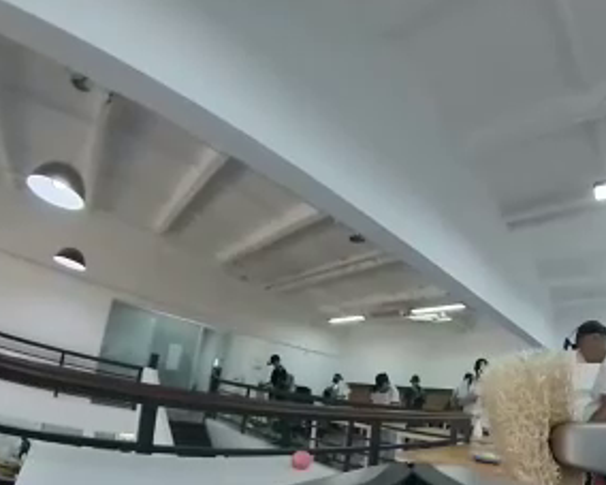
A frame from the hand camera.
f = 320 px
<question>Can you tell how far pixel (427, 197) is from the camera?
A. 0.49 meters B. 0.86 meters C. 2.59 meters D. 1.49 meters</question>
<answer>C.</answer>
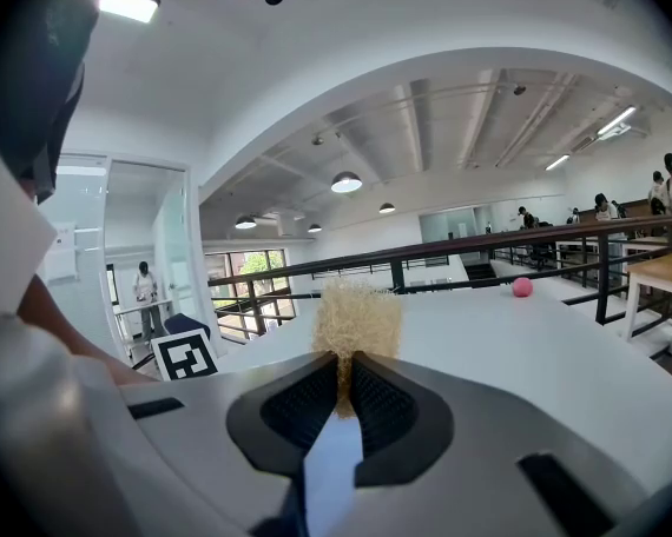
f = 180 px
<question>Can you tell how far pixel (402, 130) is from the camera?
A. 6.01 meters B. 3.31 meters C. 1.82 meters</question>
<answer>B.</answer>
